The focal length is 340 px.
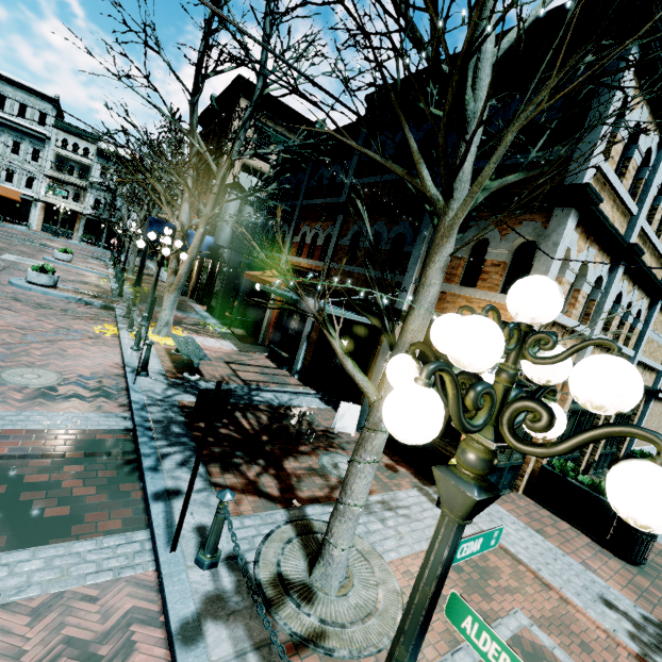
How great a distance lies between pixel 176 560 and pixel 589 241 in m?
8.68

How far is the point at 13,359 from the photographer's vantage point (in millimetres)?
7491

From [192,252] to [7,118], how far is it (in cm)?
4121

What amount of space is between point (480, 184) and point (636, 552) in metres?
8.02

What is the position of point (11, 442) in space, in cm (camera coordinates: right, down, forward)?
(-466, 162, 499)

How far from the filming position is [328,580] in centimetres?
398

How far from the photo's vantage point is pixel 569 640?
14.4 ft

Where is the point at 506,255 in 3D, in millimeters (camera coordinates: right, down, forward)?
(3488, -1493, 6756)

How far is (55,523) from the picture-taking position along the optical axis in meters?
3.95

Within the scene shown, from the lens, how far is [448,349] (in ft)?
4.85

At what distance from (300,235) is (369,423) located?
12232 millimetres

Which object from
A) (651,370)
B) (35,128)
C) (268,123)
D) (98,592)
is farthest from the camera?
(35,128)

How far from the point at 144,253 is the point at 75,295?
6.75 m

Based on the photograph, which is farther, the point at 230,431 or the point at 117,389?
the point at 117,389

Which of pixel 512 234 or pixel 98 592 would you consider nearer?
pixel 98 592

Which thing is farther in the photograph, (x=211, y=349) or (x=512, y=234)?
(x=211, y=349)

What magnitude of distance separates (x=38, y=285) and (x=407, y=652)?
1775 cm

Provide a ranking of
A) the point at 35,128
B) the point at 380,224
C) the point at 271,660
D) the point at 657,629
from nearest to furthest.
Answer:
the point at 271,660
the point at 657,629
the point at 380,224
the point at 35,128

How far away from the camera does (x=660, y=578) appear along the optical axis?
6.49 metres

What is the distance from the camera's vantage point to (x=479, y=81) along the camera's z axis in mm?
3483

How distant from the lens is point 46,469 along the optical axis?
4680mm

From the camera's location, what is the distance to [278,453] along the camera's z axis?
22.0ft

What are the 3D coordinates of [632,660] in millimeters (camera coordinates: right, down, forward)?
(3867, 4220, 4389)
